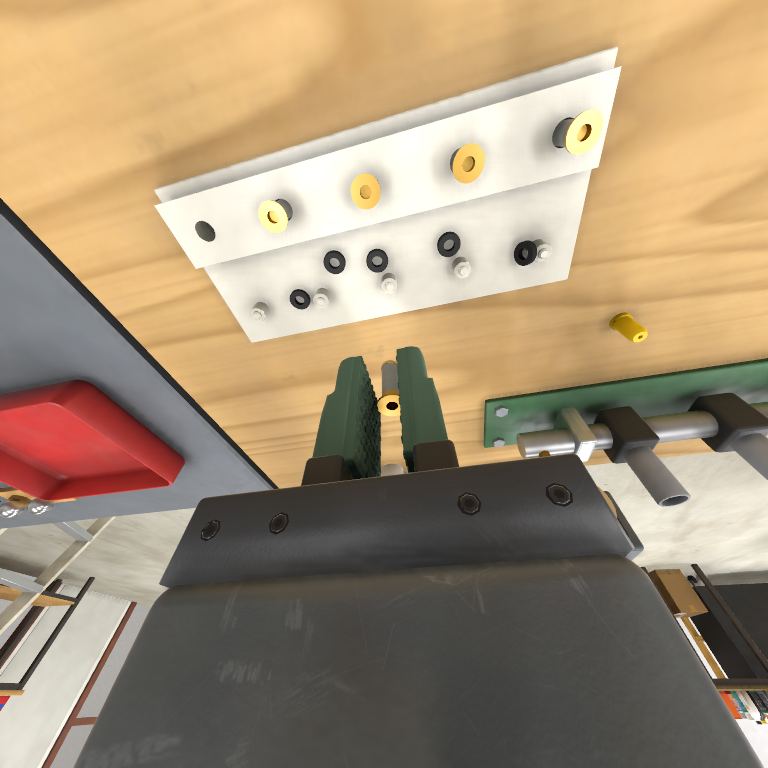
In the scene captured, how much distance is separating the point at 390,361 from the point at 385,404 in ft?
0.096

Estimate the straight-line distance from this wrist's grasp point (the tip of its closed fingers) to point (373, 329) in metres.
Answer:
0.109

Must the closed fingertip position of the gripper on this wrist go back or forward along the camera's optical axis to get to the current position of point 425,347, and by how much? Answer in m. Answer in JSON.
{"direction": "forward", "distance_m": 0.110}

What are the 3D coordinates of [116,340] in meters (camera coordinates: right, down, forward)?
(-0.230, -0.037, 0.238)

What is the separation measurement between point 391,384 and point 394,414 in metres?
0.015

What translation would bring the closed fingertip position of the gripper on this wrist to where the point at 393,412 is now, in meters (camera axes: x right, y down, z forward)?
(0.003, 0.014, 0.006)

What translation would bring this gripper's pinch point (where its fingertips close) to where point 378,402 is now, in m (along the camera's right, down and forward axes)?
(-0.004, 0.009, 0.001)

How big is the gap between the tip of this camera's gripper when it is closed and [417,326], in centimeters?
11.0

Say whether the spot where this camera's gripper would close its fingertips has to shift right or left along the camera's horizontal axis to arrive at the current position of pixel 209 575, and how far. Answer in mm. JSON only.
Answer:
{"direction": "left", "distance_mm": 39}

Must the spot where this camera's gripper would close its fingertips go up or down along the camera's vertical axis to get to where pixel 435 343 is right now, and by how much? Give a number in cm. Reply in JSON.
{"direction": "up", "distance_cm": 3.5}

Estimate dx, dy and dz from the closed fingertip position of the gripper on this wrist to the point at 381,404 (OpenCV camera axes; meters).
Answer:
(-0.003, 0.010, 0.002)

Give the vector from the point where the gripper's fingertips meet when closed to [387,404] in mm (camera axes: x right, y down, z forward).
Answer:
(0, 11, 6)

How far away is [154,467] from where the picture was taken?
0.312 metres

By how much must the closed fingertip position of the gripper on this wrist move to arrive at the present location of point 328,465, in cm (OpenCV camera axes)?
(-1.8, 2.4, -5.2)

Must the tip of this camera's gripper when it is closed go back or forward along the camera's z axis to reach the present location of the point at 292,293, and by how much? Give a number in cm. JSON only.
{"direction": "forward", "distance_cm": 7.0}

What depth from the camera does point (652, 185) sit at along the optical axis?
16.4 cm

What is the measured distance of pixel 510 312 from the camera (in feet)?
0.719

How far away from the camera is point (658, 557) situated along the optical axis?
318.3cm

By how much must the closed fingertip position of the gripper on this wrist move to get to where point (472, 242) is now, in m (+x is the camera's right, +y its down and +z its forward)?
(0.056, -0.093, 0.050)
